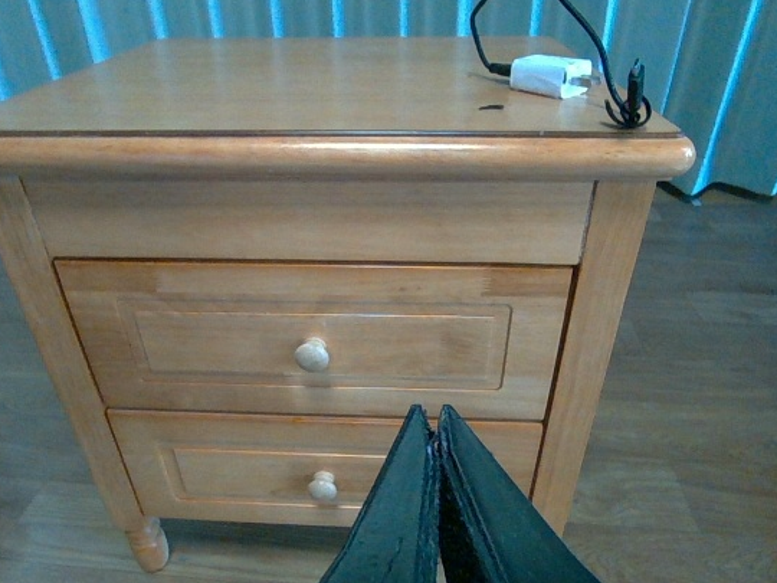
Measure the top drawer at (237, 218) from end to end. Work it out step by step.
Actual size ~ 36.9 cm
Edges: (34, 216), (584, 223)
Apparent size = sqrt((584 - 34)**2 + (223 - 216)**2) = 550 px
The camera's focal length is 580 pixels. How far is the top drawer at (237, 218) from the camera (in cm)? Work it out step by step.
Distance from the camera = focal length * actual size / apparent size = 580 * 36.9 / 550 = 38.9 cm
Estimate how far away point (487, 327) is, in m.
0.420
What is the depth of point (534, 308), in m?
0.408
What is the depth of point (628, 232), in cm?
37.0
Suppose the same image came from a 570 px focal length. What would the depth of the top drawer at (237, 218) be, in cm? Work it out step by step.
Distance from the camera = focal length * actual size / apparent size = 570 * 36.9 / 550 = 38.2 cm
